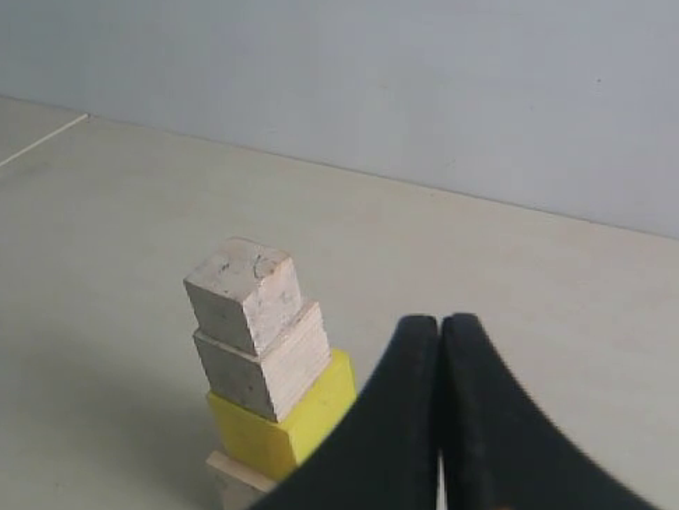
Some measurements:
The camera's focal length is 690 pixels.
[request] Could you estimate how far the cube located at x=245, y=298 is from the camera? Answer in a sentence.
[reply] The cube located at x=245, y=298 is at a depth of 34 centimeters.
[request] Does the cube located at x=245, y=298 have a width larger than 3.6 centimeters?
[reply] Yep
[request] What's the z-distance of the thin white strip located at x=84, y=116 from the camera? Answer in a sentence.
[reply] The picture puts the thin white strip located at x=84, y=116 at a depth of 104 centimeters.
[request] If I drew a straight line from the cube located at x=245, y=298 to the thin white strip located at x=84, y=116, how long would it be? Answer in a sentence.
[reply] The distance of the cube located at x=245, y=298 from the thin white strip located at x=84, y=116 is about 84 centimeters.
